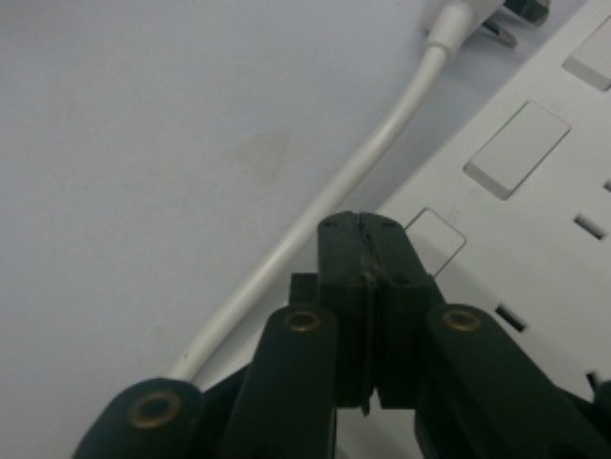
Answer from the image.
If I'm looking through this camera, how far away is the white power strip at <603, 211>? around 0.111 m
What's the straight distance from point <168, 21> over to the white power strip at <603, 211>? around 0.174 m
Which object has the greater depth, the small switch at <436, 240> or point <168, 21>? point <168, 21>
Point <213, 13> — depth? around 0.185 m
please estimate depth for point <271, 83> around 0.169 m
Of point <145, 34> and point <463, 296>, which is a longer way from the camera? point <145, 34>
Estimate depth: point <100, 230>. around 0.159 m
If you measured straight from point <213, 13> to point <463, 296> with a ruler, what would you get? around 0.151 m
